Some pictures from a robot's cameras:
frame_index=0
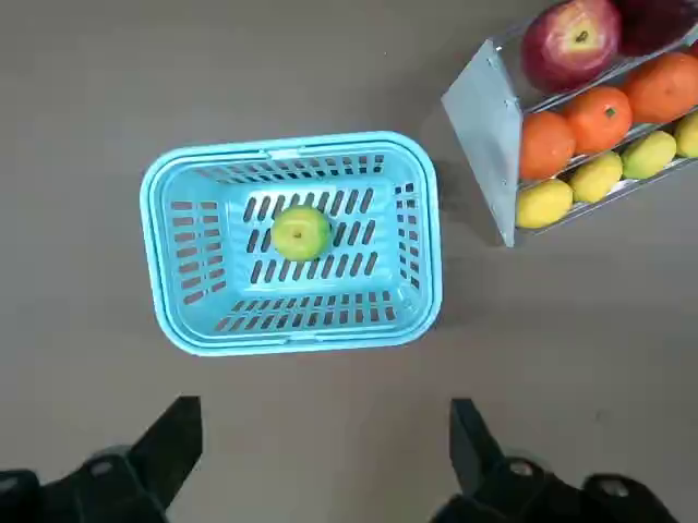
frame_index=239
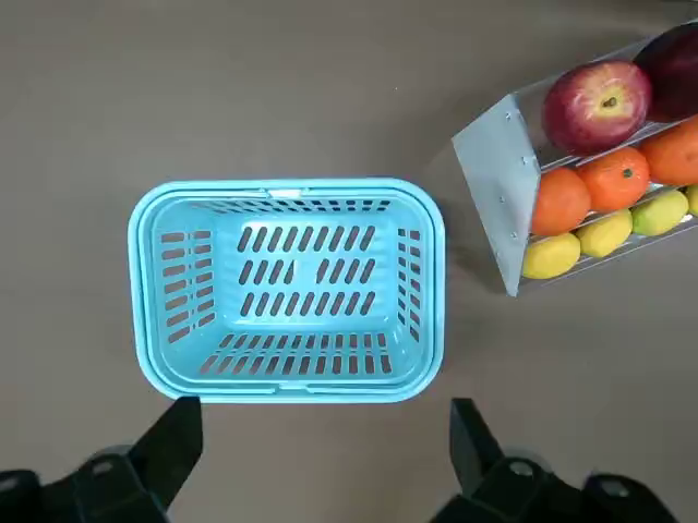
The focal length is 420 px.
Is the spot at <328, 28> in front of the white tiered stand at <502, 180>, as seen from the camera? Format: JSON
{"value": false}
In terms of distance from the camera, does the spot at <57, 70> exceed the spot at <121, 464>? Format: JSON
{"value": true}
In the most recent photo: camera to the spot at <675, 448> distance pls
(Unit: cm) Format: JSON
{"value_cm": 63.8}
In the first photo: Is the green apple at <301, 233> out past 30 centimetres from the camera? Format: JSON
{"value": true}
